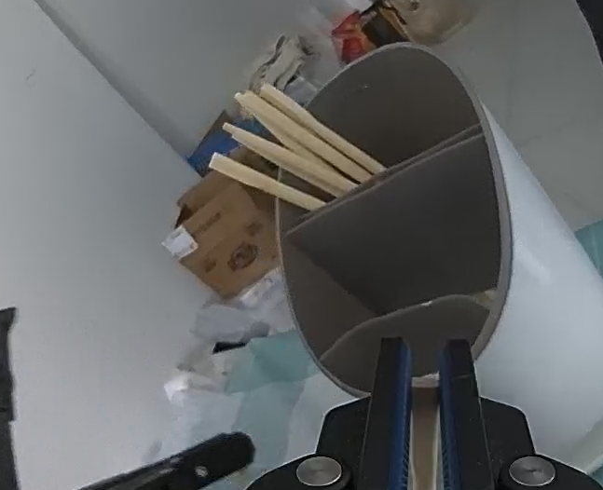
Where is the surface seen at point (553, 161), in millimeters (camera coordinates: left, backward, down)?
(-501, -1065, -166)

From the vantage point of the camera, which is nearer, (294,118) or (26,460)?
(294,118)

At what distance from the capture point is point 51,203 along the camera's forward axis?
1.216 meters

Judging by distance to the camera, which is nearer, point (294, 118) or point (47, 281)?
point (294, 118)

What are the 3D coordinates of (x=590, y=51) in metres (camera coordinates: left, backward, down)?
(-0.694, -1.222, -0.477)

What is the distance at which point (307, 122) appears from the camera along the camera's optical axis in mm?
248

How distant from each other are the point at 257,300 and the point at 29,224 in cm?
54.1

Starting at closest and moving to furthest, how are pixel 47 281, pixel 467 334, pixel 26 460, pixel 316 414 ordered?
pixel 467 334 → pixel 316 414 → pixel 26 460 → pixel 47 281

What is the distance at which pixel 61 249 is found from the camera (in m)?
1.205

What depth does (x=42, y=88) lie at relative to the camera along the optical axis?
49.61 inches

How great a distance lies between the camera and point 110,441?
1140 mm

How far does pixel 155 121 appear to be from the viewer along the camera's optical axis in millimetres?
1523

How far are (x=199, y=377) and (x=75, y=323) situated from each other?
11.68 inches

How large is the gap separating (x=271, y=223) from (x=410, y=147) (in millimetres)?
1028

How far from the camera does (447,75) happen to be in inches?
7.86

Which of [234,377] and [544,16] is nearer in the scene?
[234,377]

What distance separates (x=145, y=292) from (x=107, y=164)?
1.049 ft

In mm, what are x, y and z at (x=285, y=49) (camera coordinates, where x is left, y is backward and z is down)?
(56, -1514, -528)

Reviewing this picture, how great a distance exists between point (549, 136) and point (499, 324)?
1.094 m

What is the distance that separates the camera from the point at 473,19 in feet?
6.270

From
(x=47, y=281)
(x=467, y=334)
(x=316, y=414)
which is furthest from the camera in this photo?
(x=47, y=281)

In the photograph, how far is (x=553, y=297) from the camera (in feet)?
0.592

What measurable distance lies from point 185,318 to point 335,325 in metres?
1.179
